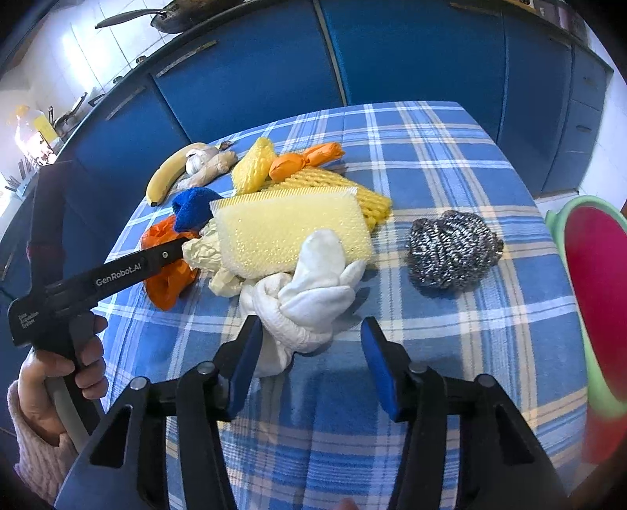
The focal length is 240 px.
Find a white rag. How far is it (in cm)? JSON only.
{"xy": [297, 310], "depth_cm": 10.9}
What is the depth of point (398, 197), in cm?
18.2
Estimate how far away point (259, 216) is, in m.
0.126
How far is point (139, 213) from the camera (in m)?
0.327
